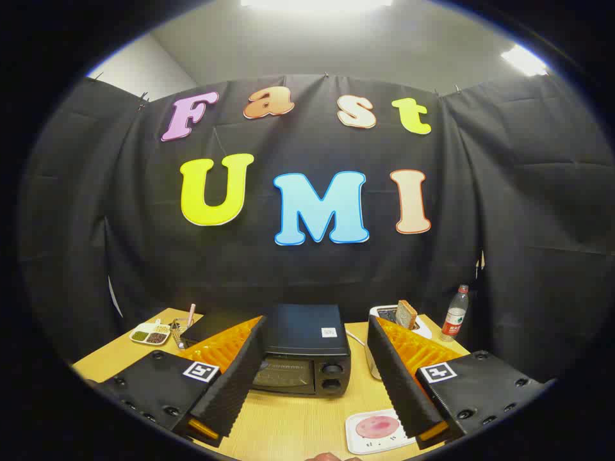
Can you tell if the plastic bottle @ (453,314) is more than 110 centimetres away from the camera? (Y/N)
N.
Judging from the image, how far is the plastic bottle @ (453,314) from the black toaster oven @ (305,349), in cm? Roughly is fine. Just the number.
47
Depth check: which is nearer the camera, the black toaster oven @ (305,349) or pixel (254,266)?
black toaster oven @ (305,349)
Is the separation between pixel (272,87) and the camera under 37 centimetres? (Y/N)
N.
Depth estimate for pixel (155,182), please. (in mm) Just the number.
722
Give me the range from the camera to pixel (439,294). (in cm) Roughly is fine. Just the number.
73
